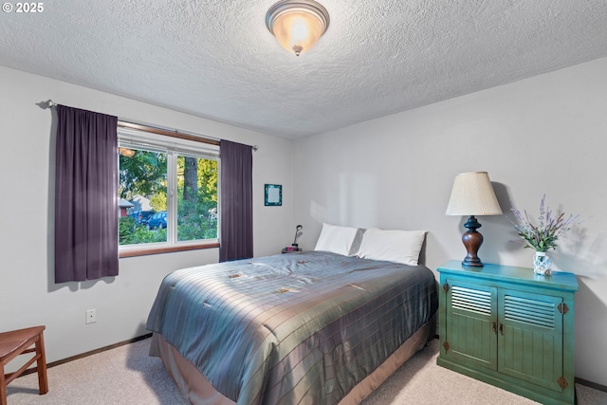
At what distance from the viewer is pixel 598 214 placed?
77.0 inches

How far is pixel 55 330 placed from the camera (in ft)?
7.33

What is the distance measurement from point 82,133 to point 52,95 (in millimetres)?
352

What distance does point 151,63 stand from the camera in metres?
1.98

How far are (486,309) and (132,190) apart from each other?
3409mm

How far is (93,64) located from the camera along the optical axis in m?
2.01

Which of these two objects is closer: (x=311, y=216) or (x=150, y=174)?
(x=150, y=174)

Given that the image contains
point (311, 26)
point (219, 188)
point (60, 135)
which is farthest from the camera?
point (219, 188)

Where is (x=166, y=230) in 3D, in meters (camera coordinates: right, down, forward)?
(-1.56, 0.32, 3.03)

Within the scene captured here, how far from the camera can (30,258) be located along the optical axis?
214 cm

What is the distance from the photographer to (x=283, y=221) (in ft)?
13.5

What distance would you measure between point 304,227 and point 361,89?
88.6 inches

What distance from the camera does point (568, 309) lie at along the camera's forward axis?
5.63 ft

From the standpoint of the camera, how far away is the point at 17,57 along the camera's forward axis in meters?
1.91

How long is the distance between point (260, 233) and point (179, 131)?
5.48 ft

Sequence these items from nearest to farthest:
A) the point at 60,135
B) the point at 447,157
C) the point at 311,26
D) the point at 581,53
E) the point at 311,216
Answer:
1. the point at 311,26
2. the point at 581,53
3. the point at 60,135
4. the point at 447,157
5. the point at 311,216

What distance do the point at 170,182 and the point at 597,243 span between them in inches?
152

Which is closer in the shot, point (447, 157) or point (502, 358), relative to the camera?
point (502, 358)

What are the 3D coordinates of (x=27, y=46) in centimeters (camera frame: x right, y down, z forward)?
(-185, -105, 179)

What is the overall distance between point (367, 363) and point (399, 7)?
6.86ft

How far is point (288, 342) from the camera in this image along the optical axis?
4.20ft

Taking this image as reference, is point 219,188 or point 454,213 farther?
point 219,188

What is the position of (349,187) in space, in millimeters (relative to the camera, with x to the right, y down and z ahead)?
(611, -202, 3529)
